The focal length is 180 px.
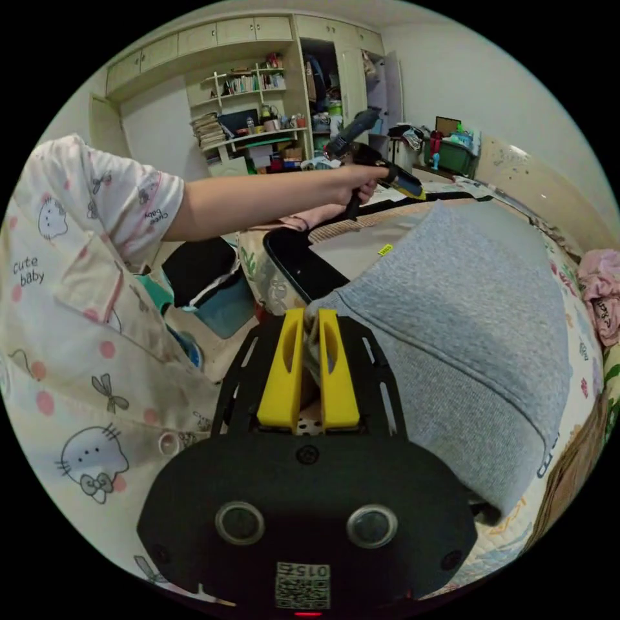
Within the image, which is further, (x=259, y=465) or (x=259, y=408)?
(x=259, y=408)

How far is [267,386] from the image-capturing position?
0.07m

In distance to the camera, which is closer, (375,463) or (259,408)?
(375,463)

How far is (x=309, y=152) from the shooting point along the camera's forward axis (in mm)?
1786

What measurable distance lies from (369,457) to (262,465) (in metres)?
0.03

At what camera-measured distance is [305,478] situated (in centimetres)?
3.8

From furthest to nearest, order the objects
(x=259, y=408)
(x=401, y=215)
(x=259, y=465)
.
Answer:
(x=401, y=215), (x=259, y=408), (x=259, y=465)

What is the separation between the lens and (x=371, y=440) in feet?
0.15

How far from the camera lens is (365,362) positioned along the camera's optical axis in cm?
8.2

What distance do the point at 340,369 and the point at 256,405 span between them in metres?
0.04

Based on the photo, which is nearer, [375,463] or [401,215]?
[375,463]

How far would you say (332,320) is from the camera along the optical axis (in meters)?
0.11

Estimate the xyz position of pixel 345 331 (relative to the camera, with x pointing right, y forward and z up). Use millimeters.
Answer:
(19, 101, -9)

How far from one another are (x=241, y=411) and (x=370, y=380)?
5.4 cm

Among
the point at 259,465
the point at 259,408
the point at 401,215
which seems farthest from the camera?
the point at 401,215

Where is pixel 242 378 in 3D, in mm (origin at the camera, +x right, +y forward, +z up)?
(-30, 74, -27)

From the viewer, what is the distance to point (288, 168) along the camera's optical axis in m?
1.91

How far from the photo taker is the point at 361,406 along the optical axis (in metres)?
0.06

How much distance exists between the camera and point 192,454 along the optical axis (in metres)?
0.04

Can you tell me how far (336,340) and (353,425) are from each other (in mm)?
45

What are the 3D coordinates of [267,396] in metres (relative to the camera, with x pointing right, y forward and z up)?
(-0.018, 0.068, -0.032)

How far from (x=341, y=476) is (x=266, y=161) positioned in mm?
2855
